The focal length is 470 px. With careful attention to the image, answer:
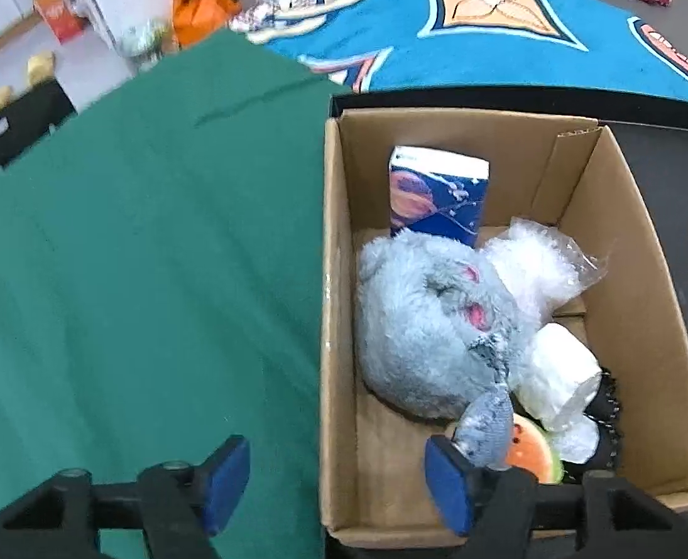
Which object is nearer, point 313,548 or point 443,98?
point 313,548

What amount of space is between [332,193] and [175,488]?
147mm

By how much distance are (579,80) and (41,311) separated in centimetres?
53.0

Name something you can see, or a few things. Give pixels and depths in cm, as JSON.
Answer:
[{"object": "white roll", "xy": [562, 370], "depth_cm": 19.1}, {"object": "denim toy", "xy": [486, 424], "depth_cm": 15.3}, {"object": "blue tissue pack", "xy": [439, 198], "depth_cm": 23.9}, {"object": "green sheet", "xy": [93, 292], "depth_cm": 32.8}, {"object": "watermelon toy", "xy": [533, 452], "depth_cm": 18.4}, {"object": "open cardboard box", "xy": [653, 304], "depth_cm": 18.1}]

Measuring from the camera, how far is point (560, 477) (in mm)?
183

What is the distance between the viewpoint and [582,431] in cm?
20.1

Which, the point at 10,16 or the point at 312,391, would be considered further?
the point at 10,16

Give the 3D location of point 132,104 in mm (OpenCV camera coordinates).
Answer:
(-222, -192, 440)

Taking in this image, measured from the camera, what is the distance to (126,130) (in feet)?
1.377

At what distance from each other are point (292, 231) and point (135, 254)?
0.127 metres

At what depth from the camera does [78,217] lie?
37.1cm

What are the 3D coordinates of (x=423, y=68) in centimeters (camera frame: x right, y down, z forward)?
(7.5, -20.4, 41.2)

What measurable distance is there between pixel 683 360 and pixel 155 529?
19.5cm

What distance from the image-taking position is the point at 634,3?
1.770ft

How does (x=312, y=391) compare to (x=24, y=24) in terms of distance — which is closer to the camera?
(x=312, y=391)

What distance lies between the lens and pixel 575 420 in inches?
7.87

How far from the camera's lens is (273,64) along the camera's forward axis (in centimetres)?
43.9

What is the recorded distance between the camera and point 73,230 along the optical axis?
14.35 inches
